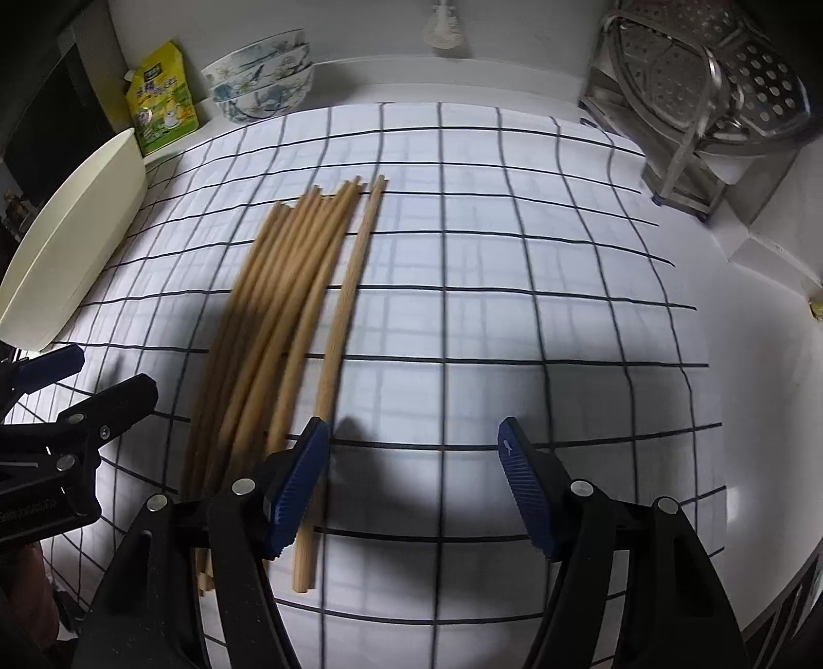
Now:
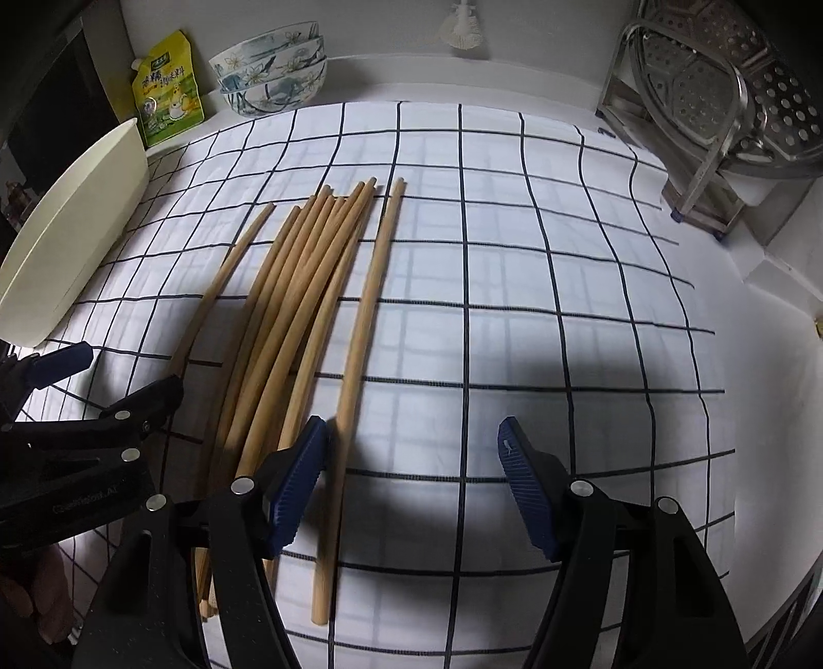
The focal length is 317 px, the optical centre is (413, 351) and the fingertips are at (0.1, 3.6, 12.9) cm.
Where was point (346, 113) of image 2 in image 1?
[332, 117]
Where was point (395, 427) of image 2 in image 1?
[379, 400]
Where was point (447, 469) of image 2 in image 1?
[429, 438]
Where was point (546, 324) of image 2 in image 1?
[522, 303]
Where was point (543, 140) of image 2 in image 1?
[520, 132]
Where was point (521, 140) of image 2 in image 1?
[499, 134]
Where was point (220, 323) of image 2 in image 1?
[220, 315]
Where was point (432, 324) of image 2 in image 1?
[414, 306]
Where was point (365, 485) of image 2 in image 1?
[350, 455]
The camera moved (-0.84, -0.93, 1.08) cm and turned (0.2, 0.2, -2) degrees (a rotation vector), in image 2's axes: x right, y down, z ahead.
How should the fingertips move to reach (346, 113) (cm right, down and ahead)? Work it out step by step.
In image 1: (332, 117)
Lens distortion: too large to triangulate
Depth by eye ≈ 19.9 cm
Right of the camera ≈ -5.4 cm
Down from the camera ≈ -19.2 cm
From the fingertips = (right, down, depth) - fingertips = (-5.4, -19.2, 19.9) - (0.1, 3.6, 12.9) = (-5.5, -22.8, 7.0) cm
If I closed now, would that point be between the fingertips? no
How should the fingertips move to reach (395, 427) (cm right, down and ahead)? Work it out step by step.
In image 1: (379, 400)
Lens distortion: small
Without the rotation = (379, 400) rotated by (-0.2, -0.2, 2) degrees = (376, 400)
Parallax in y = 400 - 427 = -27 px
Pixels from centre = 400 - 351 = 49 px
Depth = (focal length * move down - pixels from centre * move ahead) / parallax = (317 * (-0.93) - 49 * 1.08) / (-27) = (-294.81 - 52.92) / (-27) = -347.73 / (-27) = 12.9 cm
Right of the camera = (x - centre x) * depth / focal length = (395 - 413) * 12.9 / 317 = -0.7 cm
Down from the camera = (y - centre y) * depth / focal length = (427 - 351) * 12.9 / 317 = 3.1 cm
From the fingertips = (right, down, depth) - fingertips = (-0.7, 3.1, 12.9) - (0.1, 3.6, 12.9) = (-0.8, -0.5, 0.0) cm
If I closed now, would that point be between the fingertips? yes
